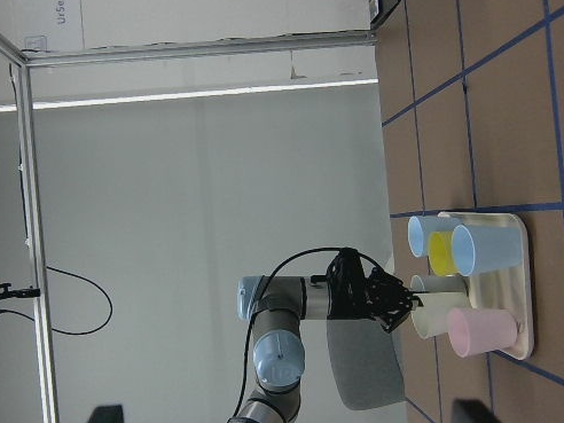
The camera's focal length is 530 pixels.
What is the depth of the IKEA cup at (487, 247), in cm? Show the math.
Physical span ≈ 6.6 cm
Opposite edges: (487, 226), (487, 272)
Span in pixels = 272 - 226 = 46 px
Depth = focal length · physical span / span in pixels = 530 · 6.6 / 46 = 76.0 cm
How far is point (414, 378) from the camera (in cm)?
131.5
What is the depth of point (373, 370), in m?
1.900
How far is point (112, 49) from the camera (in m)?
1.359
